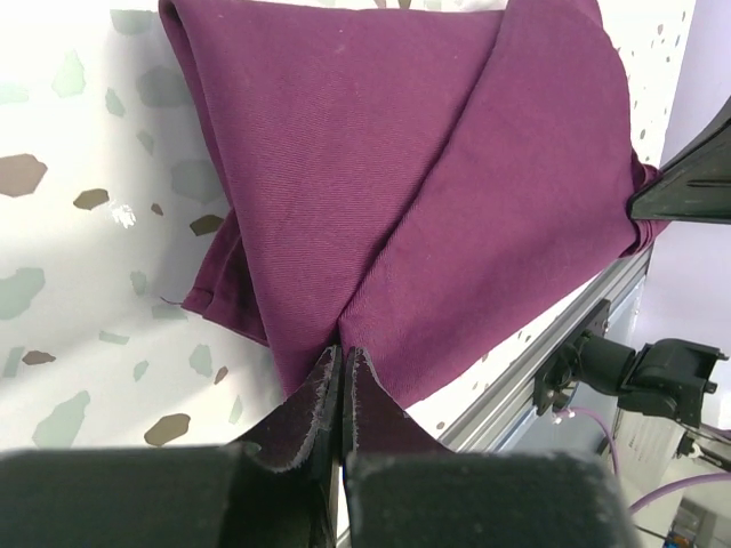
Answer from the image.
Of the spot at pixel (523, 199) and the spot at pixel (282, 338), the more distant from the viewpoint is the spot at pixel (523, 199).
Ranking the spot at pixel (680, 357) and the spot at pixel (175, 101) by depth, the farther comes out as the spot at pixel (680, 357).
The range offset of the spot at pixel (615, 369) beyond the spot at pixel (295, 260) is 37 cm.
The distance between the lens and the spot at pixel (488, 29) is 20 cm.
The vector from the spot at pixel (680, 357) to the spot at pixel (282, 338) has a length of 50 cm.
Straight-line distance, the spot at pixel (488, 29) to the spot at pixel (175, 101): 14 cm.
